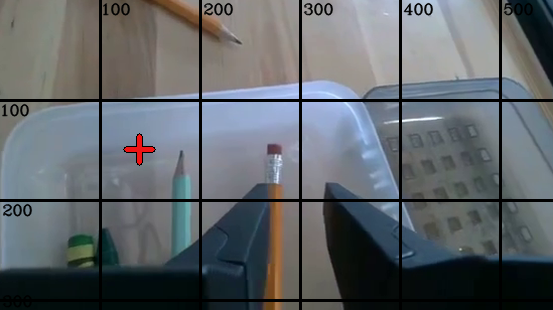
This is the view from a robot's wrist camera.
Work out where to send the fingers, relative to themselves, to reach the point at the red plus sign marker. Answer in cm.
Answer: 6.5 cm to the left, 0.2 cm up, 3.5 cm forward
